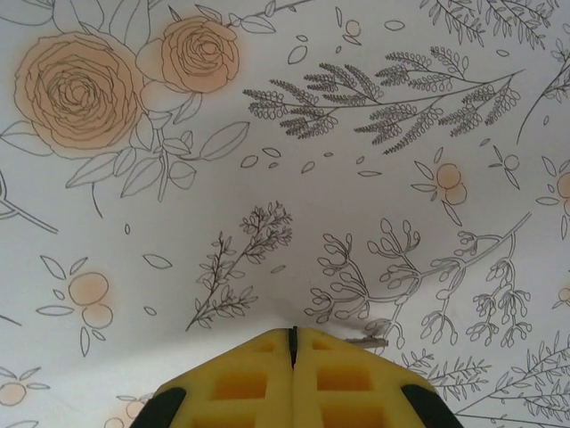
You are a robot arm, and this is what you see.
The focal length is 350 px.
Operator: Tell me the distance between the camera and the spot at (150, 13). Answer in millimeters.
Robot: Estimated at 116 mm.
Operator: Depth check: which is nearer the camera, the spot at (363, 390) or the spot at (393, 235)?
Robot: Closer: the spot at (363, 390)
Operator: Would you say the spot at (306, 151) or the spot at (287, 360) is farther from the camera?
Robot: Looks like the spot at (306, 151).
